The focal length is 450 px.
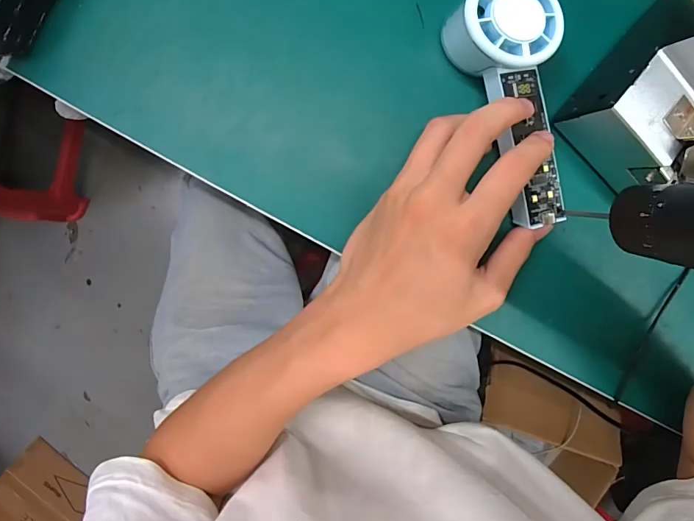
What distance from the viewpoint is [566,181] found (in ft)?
0.902

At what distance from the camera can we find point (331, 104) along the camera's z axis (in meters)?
0.270

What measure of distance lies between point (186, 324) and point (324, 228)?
0.279m

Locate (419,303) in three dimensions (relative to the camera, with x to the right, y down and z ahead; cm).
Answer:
(3.8, 2.2, 23.3)

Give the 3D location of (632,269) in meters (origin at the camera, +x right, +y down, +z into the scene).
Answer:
(0.213, 0.004, 0.291)

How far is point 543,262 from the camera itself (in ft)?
0.949

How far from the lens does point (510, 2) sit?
0.205 meters

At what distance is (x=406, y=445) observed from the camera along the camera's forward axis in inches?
13.06

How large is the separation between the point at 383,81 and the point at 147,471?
303mm

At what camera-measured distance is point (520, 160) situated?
0.215m

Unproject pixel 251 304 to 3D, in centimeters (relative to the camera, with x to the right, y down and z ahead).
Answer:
(-10.9, 4.7, 50.0)

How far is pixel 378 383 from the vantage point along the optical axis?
0.443m

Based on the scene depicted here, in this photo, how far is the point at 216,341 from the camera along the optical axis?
470 millimetres

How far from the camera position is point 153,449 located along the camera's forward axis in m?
0.303
